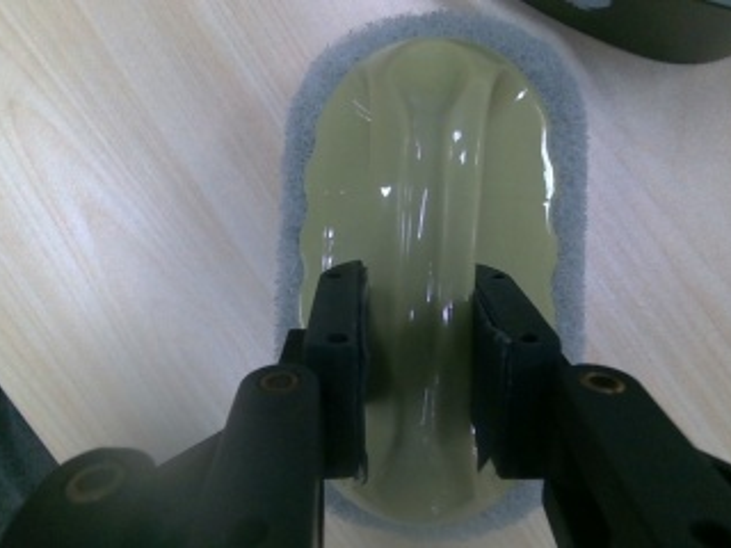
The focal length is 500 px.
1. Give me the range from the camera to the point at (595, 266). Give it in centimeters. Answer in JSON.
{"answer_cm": 15.4}
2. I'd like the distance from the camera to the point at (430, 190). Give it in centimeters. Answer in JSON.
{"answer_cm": 9.2}
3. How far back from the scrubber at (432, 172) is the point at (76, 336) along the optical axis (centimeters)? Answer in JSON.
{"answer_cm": 8.3}
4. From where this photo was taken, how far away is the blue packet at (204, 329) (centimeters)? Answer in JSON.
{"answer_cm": null}
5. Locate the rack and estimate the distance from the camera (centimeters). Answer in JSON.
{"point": null, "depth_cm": null}
